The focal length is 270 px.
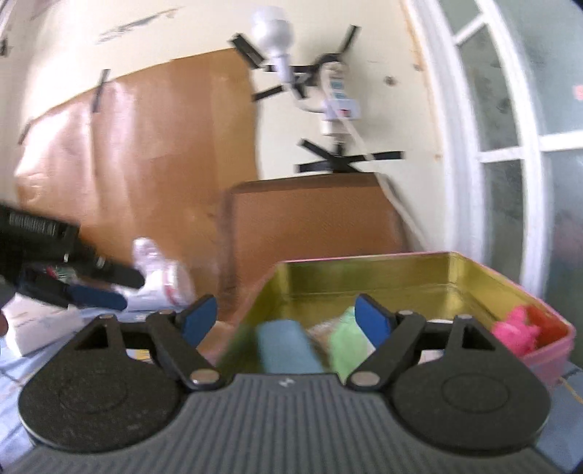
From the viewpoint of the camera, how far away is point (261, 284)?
13.56 inches

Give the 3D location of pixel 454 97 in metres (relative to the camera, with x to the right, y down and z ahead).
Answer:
(0.388, -0.310, 0.474)

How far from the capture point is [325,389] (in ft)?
0.17

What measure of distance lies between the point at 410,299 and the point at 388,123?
37.9 centimetres

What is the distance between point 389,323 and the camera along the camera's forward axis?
90mm

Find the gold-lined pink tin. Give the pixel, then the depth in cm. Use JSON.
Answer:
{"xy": [401, 268], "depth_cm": 42.0}

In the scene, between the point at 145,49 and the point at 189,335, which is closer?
the point at 189,335

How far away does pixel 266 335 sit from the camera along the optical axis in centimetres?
27.7

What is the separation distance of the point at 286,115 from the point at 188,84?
23.6 cm

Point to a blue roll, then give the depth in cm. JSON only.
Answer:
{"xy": [286, 350], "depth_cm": 24.4}

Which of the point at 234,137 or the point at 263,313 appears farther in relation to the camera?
the point at 234,137

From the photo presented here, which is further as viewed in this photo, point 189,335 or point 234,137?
point 234,137

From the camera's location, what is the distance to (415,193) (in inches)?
21.82

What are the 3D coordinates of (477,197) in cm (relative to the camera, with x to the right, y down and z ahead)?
(42.0, -7.7, 47.8)

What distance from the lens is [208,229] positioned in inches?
22.22

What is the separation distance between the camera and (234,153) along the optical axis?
54.0 cm

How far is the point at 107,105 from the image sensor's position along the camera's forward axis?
51.7 cm

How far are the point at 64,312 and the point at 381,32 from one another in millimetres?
909

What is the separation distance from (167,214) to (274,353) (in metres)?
0.43
